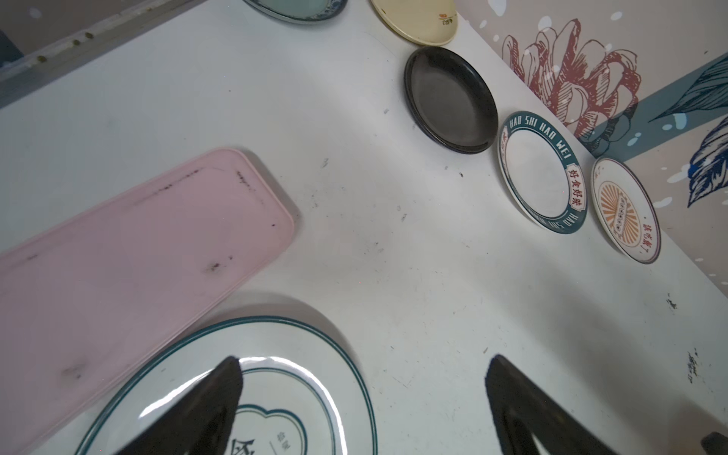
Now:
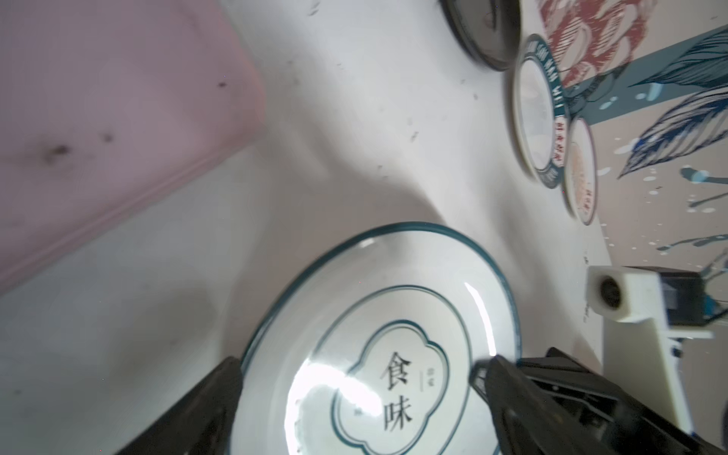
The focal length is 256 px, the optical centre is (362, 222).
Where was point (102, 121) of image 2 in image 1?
[229, 251]
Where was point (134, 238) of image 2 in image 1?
[238, 300]
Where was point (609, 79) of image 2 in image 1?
[624, 120]
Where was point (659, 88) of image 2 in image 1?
[684, 116]
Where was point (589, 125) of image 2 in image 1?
[623, 162]
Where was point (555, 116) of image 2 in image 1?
[566, 166]
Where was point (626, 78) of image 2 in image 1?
[642, 116]
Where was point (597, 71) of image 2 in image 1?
[607, 115]
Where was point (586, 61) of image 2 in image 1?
[591, 111]
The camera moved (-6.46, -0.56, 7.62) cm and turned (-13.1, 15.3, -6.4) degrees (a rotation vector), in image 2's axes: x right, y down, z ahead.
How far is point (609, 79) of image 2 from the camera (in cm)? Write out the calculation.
Same point in image 1: (624, 120)
Lens distortion: small, but non-square pixels can throw off triangulation
Estimated depth: about 41.6 cm
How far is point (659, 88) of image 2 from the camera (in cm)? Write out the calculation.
Same point in image 1: (684, 116)
Lens distortion: small, but non-square pixels can throw off triangulation
Estimated depth: about 39.8 cm
